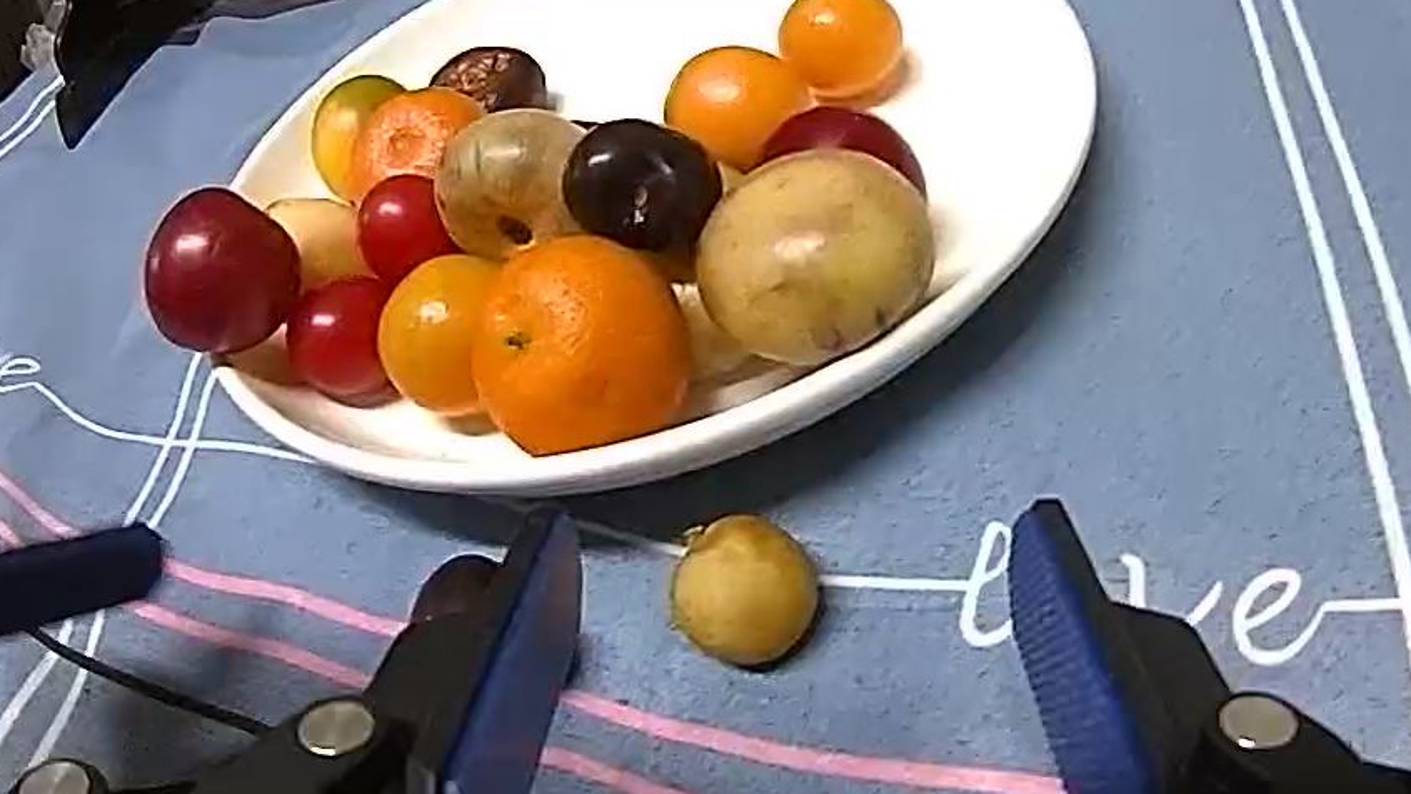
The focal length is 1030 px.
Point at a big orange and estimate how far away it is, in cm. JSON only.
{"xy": [579, 349], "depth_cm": 18.2}
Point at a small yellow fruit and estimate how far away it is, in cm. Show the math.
Pixel: (746, 591)
Endpoints: (681, 558), (810, 623)
Apparent size = √((810 − 681)² + (623 − 558)²) = 144 px
Physical size ≈ 2.6 cm
Depth = focal length × physical size ÷ apparent size = 1030 × 2.6 ÷ 144 = 18.6 cm
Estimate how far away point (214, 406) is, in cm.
25.6
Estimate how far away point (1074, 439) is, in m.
0.20
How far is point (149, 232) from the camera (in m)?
0.34
